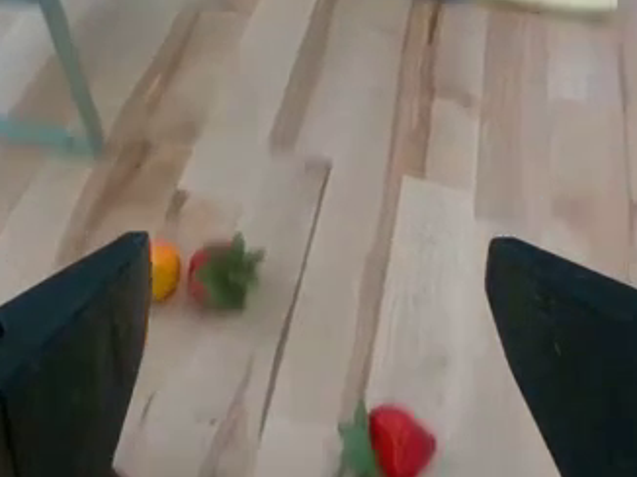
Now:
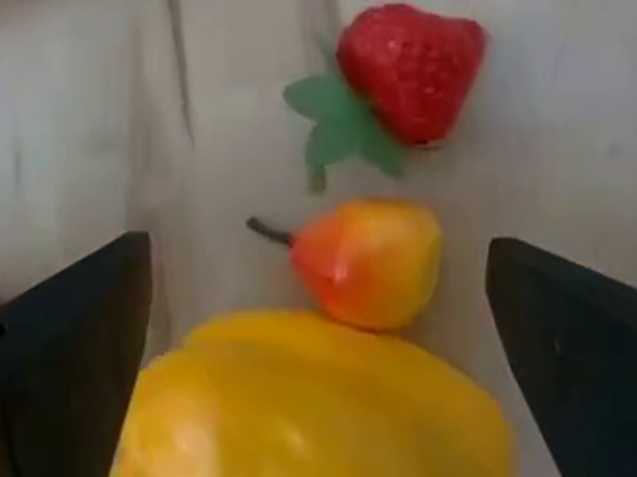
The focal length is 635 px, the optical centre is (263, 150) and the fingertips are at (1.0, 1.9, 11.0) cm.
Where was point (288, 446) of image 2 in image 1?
out of view
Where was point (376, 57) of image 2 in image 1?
[388, 429]
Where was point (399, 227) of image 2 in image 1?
out of view
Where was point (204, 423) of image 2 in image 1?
out of view
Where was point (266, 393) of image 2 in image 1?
out of view
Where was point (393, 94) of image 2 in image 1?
[391, 451]
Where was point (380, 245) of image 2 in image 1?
out of view
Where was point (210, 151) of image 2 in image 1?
[268, 449]
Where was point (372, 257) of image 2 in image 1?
out of view
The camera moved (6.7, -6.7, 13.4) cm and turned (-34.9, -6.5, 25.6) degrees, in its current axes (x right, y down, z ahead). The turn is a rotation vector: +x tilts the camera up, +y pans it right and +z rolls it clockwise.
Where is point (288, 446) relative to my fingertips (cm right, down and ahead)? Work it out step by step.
Same point in image 1: out of view, so can't triangulate
Estimated depth ≈ 10.0 cm
Right of the camera = (x - centre x) · depth / focal length = (288 - 263) · 10.0 / 635 = 0.4 cm
Down from the camera = (y - centre y) · depth / focal length = (446 - 150) · 10.0 / 635 = 4.7 cm
Offset = (right, down, depth) - fingertips = (0.4, 4.7, 10.0) - (1.0, 1.9, 11.0) = (-0.6, 2.8, -1.0) cm
If I closed now, would that point be between the fingertips? no
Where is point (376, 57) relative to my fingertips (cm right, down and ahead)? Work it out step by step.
Same point in image 1: (388, 429)
Lens distortion: small
Corrected for the turn = (388, 429) rotated by (34.9, 6.5, -25.6) degrees = (480, -58)
Parallax in y = -58 - 57 = -115 px
Pixels from centre = -58 - 150 = -208 px
Depth = (focal length · move down - pixels from centre · move ahead) / parallax = (635 · (-6.7) - (-208) · 13.4) / (-115) = (-4254.5 - (-2787.2)) / (-115) = -1467.3 / (-115) = 12.8 cm
Right of the camera = (x - centre x) · depth / focal length = (376 - 263) · 12.8 / 635 = 2.3 cm
Down from the camera = (y - centre y) · depth / focal length = (57 - 150) · 12.8 / 635 = -1.9 cm
Offset = (right, down, depth) - fingertips = (2.3, -1.9, 12.8) - (1.0, 1.9, 11.0) = (1.3, -3.8, 1.8) cm
If I closed now, would that point be between the fingertips? no
